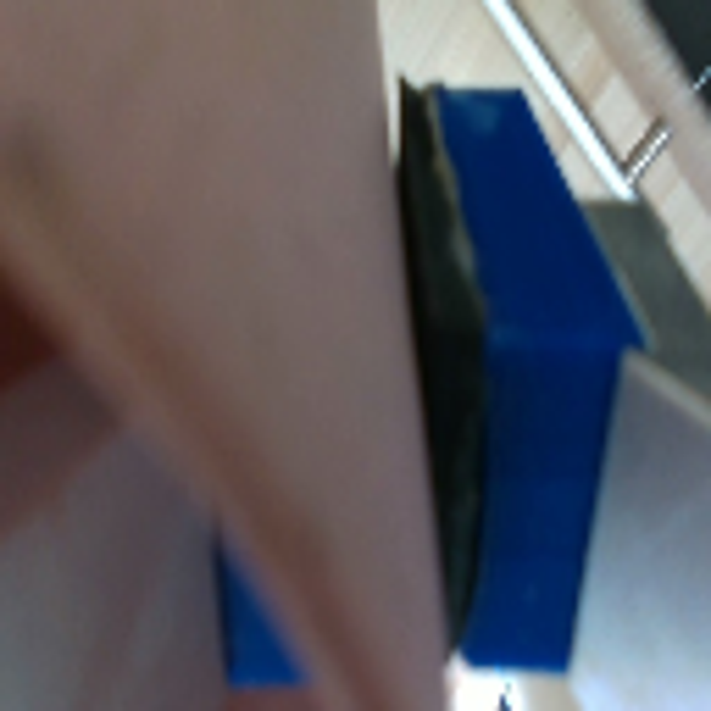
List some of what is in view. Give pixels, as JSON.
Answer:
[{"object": "pale pink recepticle", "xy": [197, 308]}, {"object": "silver bar handle", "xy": [652, 141]}]

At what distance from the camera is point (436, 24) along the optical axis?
620 mm
